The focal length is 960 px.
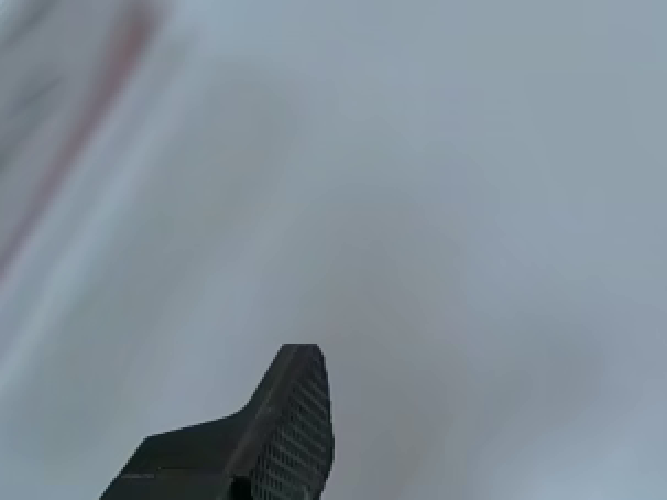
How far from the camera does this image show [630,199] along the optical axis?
428 mm

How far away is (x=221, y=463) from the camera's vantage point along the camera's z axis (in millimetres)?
127

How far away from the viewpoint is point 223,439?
133 millimetres

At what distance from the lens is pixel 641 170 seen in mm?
429

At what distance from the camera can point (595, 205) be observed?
430 millimetres

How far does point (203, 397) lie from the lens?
0.448 meters

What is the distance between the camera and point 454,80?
17.72 inches

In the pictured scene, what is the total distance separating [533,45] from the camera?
1.464 ft
